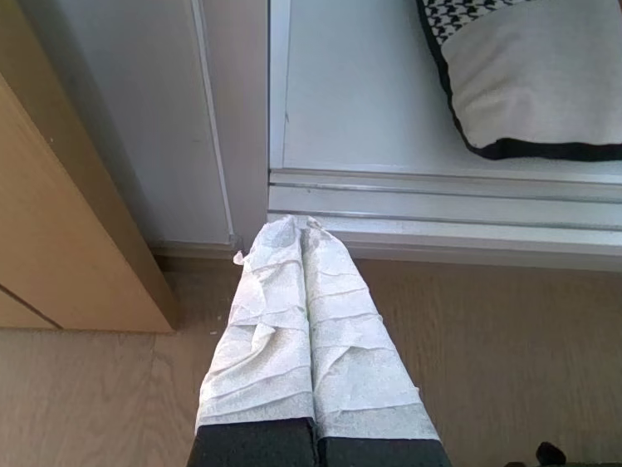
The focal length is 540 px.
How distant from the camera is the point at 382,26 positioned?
2.857ft

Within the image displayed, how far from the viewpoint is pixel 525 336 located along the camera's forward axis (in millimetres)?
766

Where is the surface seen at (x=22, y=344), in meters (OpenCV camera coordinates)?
(-0.391, 0.150, 0.685)

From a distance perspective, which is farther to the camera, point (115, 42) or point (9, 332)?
point (9, 332)

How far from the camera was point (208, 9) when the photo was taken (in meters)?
0.373

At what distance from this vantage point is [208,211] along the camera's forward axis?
629 millimetres

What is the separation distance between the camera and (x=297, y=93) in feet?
2.643

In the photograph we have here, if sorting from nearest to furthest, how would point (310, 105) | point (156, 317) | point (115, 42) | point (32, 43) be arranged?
point (32, 43)
point (115, 42)
point (156, 317)
point (310, 105)

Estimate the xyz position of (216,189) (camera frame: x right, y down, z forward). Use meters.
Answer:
(-0.104, -0.047, 0.588)

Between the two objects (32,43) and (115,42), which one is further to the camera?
(115,42)

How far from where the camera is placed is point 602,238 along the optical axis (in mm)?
757

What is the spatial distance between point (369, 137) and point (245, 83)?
37.1 cm

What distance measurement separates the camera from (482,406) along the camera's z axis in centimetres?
72.1

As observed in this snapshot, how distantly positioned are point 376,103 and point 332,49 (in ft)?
0.374

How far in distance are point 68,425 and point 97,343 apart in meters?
0.110

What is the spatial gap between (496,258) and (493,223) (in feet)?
0.209

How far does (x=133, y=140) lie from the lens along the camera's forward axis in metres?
0.486

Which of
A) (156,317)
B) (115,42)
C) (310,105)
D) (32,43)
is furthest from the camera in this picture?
(310,105)

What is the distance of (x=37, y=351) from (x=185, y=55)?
0.493 meters

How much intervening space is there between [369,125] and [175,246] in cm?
32.6

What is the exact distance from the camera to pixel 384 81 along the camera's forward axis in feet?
2.715

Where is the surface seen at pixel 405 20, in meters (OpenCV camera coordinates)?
(0.143, -0.329, 0.879)
